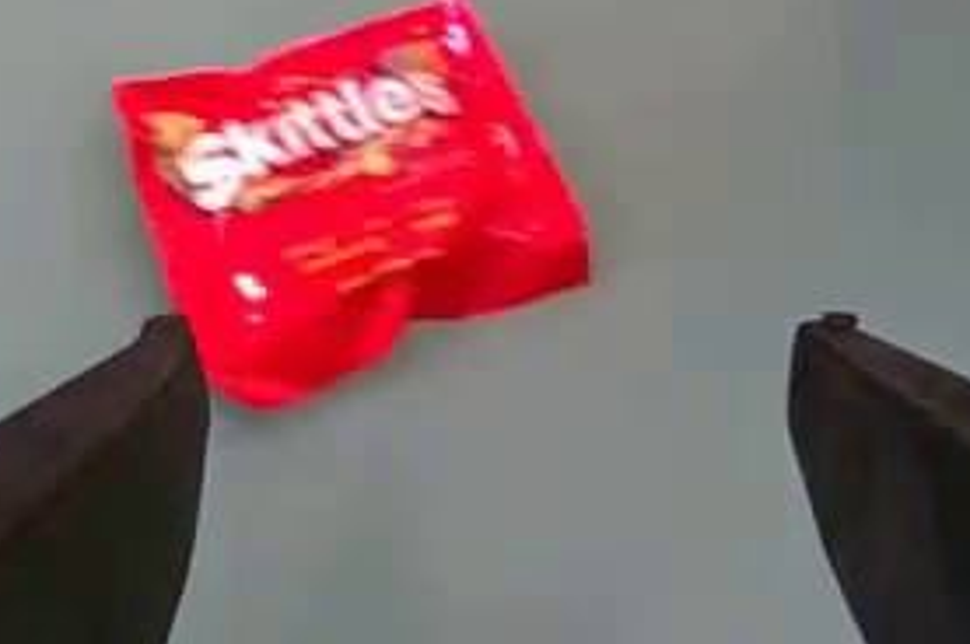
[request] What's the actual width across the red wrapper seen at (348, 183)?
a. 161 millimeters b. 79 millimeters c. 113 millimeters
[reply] b
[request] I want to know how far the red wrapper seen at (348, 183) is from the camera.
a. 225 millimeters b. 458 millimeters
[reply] a
